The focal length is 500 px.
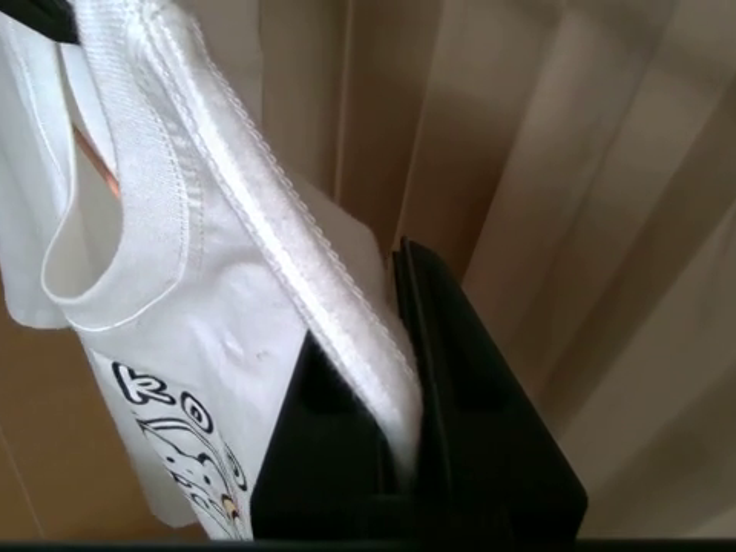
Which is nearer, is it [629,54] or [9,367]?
[629,54]

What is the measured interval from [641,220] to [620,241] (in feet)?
0.141

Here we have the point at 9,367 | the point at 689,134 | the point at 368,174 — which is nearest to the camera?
the point at 689,134

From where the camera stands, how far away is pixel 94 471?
1183 millimetres

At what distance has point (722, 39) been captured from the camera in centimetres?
43.2

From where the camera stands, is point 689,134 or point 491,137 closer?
point 689,134

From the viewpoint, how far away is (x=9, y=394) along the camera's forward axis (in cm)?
129.2

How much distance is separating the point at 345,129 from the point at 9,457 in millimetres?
1158

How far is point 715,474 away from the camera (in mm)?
644

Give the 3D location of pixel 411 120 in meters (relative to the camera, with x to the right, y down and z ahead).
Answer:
(0.069, -0.243, 0.768)

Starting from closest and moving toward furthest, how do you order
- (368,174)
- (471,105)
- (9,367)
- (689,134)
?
(689,134), (471,105), (368,174), (9,367)

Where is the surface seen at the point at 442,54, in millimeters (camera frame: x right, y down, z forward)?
(100, -296, 658)

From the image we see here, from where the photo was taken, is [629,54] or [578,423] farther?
[578,423]

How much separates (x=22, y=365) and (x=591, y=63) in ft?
5.087

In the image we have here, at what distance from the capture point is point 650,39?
47.4 cm

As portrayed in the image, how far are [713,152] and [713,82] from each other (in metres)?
0.065

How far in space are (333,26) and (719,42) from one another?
0.514 meters

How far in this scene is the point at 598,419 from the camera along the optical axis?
766 mm

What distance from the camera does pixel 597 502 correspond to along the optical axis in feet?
2.836

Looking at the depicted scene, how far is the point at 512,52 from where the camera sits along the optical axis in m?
0.586

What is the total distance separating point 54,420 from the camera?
4.123 feet

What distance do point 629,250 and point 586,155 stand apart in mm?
127

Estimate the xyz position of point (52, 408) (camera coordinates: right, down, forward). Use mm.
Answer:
(-847, 357, 1279)
